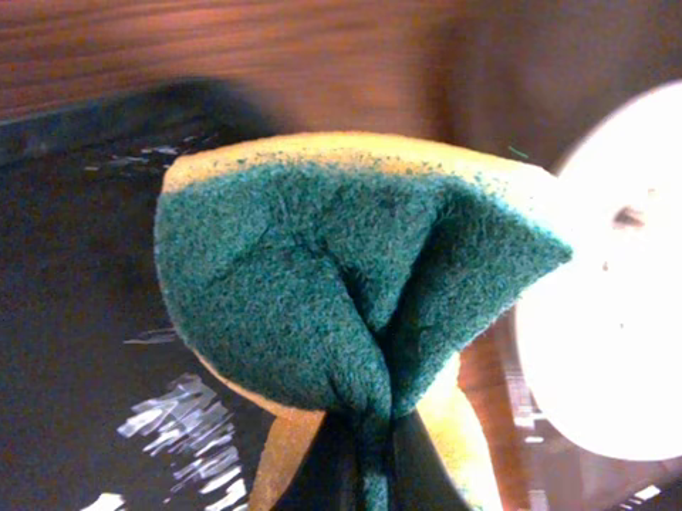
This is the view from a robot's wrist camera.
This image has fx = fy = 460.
How far off is the folded sponge @ <347, 286> from whoever took this picture (centimetres)? Answer: 8.6 centimeters
The spot at <286, 88> — depth (centimetres)? Answer: 18.1 centimeters
The spot at <594, 230> vs the spot at <679, 391>, which is nearer the lens? Answer: the spot at <594, 230>
what is distance of the spot at <560, 452> to the camera
[centimetres] Answer: 24.3 centimeters
At what distance from the camera does the spot at <624, 303> appear (centimetres)? Answer: 22.9 centimeters
Could you estimate how far the spot at <311, 117> is from the camera (centimetres)? Answer: 18.5 centimeters
How far is the spot at <137, 446> from me, looking through this camera (centimetres)? Answer: 19.5 centimeters
